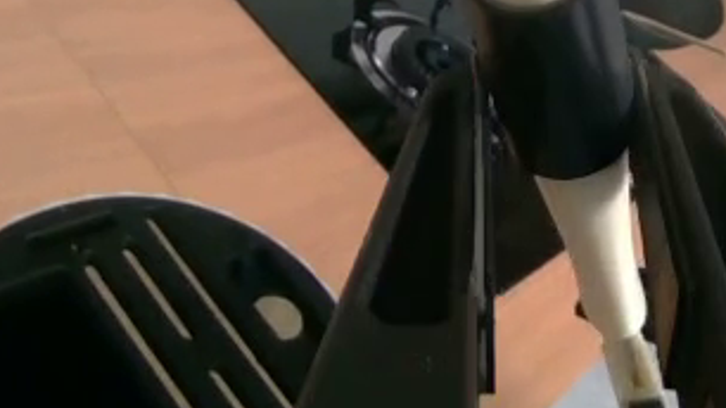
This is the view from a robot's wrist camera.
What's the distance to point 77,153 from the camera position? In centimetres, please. 54.4
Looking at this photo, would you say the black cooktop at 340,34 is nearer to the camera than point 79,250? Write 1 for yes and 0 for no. 0
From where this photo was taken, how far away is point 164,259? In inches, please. 10.8
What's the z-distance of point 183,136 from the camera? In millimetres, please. 600
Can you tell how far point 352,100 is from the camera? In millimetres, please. 730
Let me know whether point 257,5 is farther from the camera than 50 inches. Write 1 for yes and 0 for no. 0
